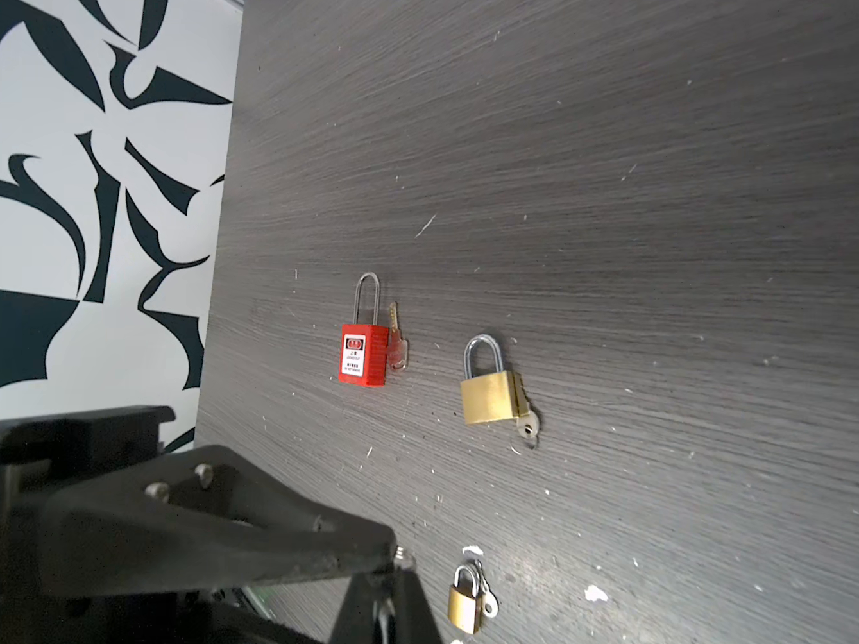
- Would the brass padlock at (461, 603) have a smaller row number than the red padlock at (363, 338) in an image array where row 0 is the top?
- no
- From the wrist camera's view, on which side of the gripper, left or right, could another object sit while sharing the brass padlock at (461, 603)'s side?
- right
